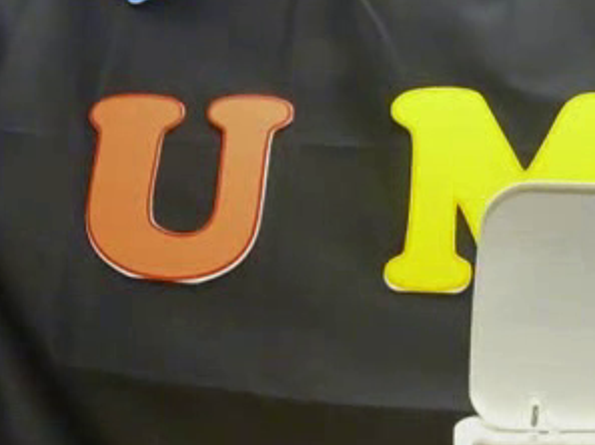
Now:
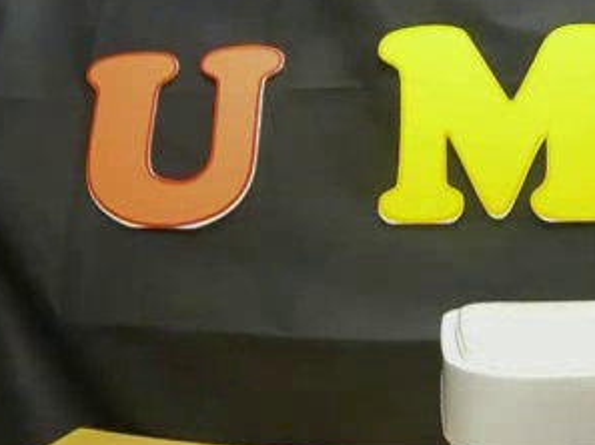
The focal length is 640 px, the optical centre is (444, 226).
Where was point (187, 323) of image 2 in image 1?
[184, 378]
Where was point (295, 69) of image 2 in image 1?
[304, 123]
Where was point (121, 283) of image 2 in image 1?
[119, 332]
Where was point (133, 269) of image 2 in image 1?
[132, 319]
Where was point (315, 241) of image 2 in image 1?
[319, 303]
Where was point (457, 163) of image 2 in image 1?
[467, 231]
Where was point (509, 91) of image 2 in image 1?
[524, 159]
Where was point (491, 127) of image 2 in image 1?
[503, 196]
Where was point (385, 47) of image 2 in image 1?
[398, 105]
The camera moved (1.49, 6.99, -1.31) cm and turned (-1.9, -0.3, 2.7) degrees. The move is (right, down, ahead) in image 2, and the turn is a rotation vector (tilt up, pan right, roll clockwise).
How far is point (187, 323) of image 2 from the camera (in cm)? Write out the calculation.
In image 1: (184, 378)
Lens distortion: too large to triangulate
Depth by eye ≈ 78.5 cm
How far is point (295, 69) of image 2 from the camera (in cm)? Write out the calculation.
In image 1: (304, 123)
Lens distortion: too large to triangulate
Depth by eye ≈ 81.3 cm
